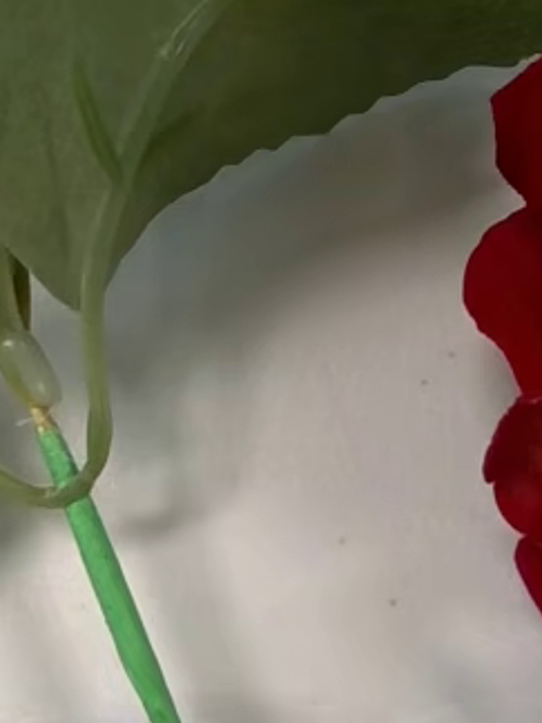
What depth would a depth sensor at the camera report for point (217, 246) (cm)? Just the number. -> 12
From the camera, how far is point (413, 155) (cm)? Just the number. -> 12
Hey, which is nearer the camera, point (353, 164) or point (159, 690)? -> point (159, 690)
